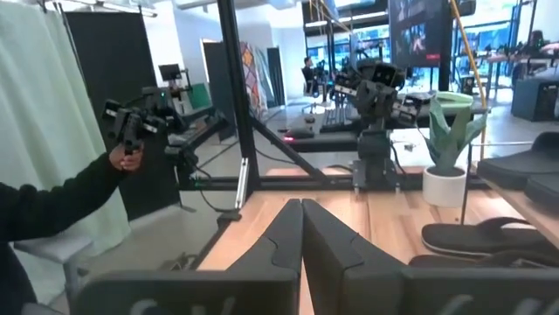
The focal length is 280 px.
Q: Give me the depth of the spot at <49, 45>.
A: 1.79 metres
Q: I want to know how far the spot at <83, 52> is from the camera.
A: 2.04 metres
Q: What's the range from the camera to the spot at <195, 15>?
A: 4.73 metres
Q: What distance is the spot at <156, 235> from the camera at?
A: 2.28 metres
